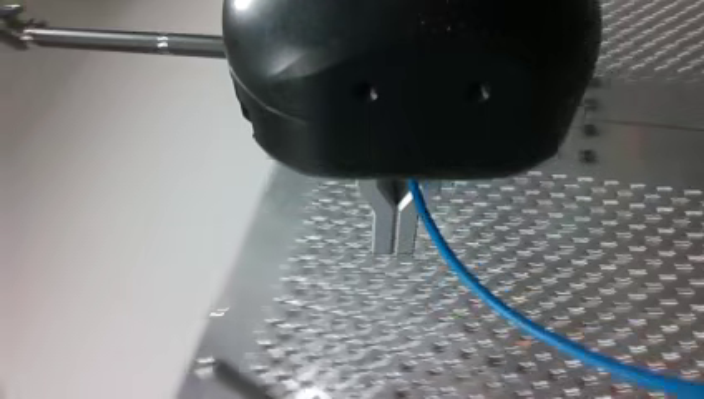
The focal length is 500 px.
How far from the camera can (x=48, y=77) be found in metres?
0.692

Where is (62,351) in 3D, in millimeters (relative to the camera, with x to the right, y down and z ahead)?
(-259, 120, 444)

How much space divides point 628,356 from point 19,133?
70.4 cm

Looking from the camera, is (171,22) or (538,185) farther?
(171,22)

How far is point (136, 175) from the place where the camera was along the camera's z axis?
1.825ft

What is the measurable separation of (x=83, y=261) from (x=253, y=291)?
18.9 centimetres

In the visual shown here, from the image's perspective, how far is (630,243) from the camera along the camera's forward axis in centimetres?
39.0

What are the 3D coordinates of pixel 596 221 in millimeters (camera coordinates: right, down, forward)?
(191, 5, 405)

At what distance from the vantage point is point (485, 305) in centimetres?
38.7

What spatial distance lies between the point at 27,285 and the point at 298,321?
0.287 meters

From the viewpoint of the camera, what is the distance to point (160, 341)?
0.429 meters

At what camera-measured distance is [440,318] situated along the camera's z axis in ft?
1.274

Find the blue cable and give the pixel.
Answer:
[498,310]

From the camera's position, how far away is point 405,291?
15.97 inches

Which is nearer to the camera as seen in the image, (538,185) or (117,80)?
(538,185)

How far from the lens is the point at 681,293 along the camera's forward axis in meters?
0.363

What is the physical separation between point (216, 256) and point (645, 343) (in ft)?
1.155

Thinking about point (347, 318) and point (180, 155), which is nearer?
point (347, 318)
